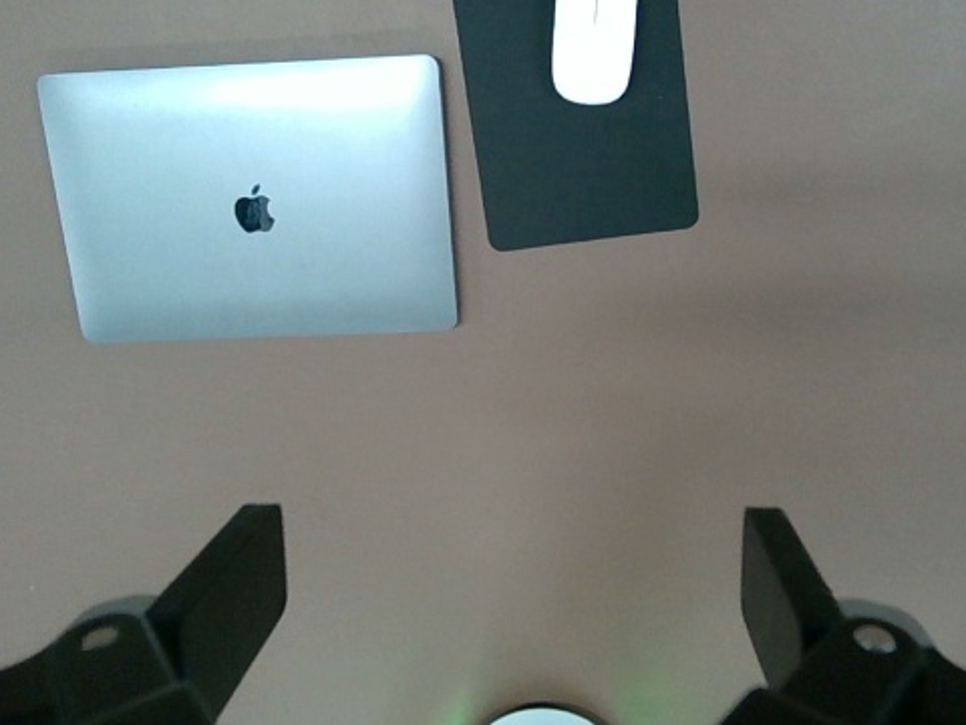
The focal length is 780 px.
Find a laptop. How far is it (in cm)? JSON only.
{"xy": [244, 202], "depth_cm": 60.0}
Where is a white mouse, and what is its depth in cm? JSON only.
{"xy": [592, 41], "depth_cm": 55.1}
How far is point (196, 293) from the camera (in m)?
0.617
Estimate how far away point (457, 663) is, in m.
0.695
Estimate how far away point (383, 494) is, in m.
0.660
